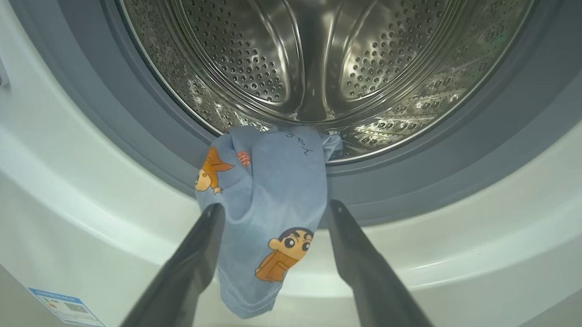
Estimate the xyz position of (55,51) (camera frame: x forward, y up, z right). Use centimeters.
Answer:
(13.2, 6.2, -12.9)

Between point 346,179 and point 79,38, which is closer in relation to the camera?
point 79,38

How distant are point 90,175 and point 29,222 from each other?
0.251 feet

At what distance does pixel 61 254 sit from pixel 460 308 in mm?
365

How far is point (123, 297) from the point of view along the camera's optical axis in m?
0.254

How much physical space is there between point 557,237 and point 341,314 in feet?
0.617

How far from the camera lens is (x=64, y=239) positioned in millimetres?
201

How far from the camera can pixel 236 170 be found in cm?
18.8

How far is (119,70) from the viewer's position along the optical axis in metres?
0.163

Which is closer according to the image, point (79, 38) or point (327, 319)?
point (79, 38)

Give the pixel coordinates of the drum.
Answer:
(314,43)

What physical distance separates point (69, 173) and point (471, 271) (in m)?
0.325

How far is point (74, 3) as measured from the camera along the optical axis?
0.132m

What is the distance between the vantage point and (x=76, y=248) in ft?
0.677

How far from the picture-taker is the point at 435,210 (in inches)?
7.79

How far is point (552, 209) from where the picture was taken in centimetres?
18.5

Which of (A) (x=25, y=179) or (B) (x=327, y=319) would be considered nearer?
(A) (x=25, y=179)

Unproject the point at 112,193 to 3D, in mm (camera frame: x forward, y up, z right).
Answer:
(189, -23, -135)
